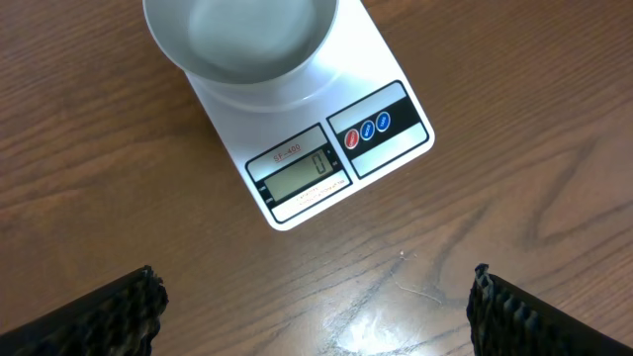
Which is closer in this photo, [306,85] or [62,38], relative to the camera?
[306,85]

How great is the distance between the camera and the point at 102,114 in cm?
26.8

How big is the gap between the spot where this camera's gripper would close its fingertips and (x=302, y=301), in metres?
0.178

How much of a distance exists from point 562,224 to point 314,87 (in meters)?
0.239

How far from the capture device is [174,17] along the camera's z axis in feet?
0.695

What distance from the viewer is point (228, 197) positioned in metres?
0.265

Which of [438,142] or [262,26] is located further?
[438,142]

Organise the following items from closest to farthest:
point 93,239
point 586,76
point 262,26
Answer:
point 262,26 → point 93,239 → point 586,76

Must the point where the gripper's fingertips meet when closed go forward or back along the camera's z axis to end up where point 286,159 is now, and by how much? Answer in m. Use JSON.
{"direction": "forward", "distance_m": 0.154}

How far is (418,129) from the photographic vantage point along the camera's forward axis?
0.257 m

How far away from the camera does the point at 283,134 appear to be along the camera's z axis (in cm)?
24.9

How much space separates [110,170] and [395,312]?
0.861ft

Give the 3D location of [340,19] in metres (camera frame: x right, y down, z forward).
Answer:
(0.016, -0.121, 0.243)

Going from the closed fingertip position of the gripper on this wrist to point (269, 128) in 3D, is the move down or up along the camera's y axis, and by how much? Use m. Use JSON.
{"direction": "up", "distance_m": 0.073}

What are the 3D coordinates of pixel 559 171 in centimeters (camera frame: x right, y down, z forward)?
(20.7, -0.6, 27.5)

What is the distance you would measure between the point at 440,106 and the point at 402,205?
3.62 inches

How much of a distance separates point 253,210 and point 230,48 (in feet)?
0.408

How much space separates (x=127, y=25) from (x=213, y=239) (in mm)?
199

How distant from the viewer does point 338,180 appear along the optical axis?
25.3 centimetres

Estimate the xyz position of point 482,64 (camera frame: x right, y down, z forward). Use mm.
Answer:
(143, -100, 280)

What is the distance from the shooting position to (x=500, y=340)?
3.32 inches

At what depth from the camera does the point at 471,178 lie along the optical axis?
10.71 inches

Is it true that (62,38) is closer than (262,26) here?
No

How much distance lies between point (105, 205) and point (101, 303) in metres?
0.230

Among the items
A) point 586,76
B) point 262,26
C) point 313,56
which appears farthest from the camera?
point 586,76

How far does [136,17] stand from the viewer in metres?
0.275

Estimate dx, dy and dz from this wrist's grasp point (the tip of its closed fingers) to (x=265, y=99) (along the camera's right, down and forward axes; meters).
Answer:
(-0.038, -0.091, 0.137)
